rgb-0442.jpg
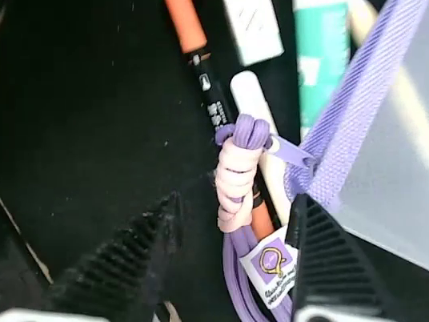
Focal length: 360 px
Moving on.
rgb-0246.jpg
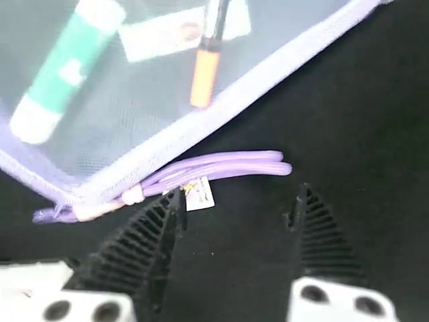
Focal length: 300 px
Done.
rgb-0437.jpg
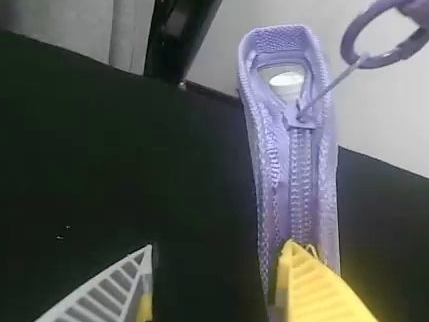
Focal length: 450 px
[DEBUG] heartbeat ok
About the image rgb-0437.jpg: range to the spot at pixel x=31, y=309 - 0.265 meters
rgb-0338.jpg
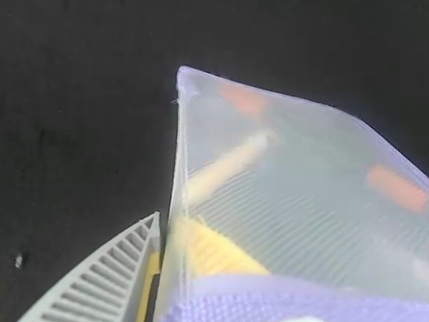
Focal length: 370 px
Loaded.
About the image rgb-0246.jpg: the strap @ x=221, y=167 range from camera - 0.175 meters
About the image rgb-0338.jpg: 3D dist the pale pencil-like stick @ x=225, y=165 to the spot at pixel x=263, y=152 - 0.029 meters
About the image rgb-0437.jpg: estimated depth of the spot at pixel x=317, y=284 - 0.110 meters
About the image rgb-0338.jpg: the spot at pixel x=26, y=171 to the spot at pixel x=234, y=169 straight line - 0.156 meters
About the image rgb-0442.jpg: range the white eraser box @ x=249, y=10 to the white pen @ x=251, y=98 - 0.034 meters
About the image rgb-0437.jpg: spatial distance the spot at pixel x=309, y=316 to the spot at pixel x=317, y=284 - 0.014 meters
